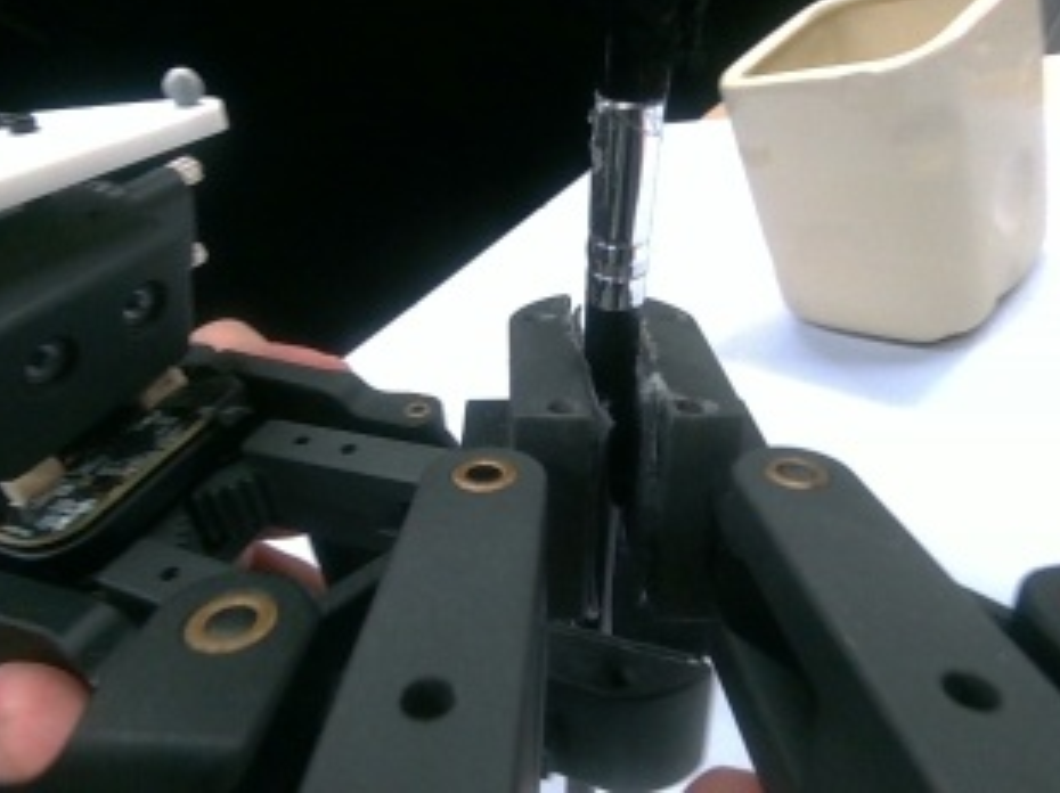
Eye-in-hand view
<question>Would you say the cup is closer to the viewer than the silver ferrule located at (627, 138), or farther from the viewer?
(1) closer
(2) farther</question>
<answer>2</answer>
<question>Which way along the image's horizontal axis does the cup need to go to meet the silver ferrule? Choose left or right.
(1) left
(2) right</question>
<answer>1</answer>
